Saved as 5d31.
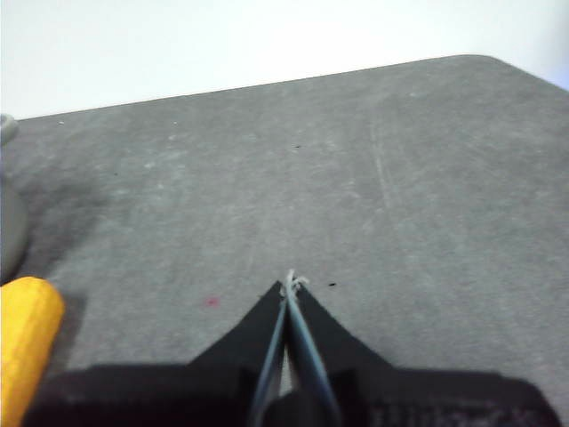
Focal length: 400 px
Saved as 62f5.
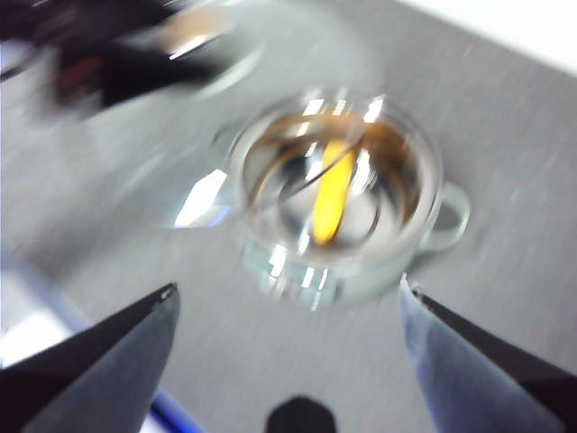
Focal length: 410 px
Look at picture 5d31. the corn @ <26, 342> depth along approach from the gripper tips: 8.6 centimetres
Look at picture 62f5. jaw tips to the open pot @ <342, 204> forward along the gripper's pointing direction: 35.4 centimetres
